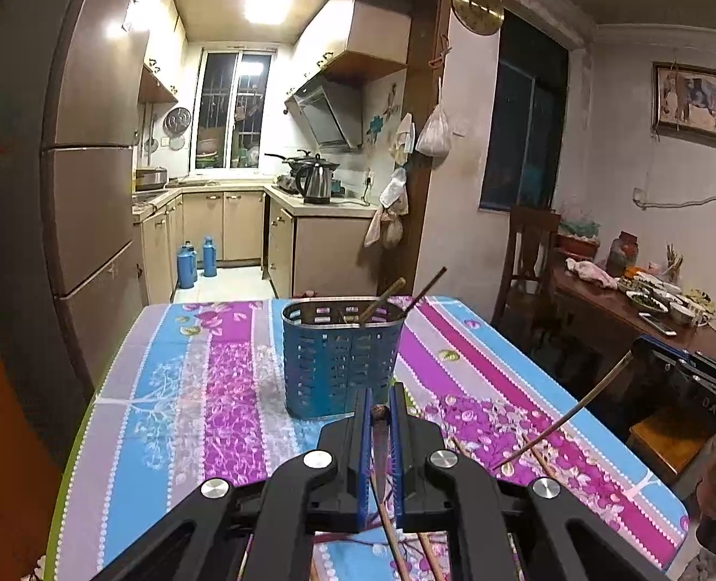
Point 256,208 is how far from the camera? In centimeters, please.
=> 297.7 cm
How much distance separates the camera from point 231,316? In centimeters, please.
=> 65.9 cm
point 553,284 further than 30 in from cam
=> Yes
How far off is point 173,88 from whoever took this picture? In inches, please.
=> 89.7 in
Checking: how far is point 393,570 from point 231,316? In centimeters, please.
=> 55.8 cm
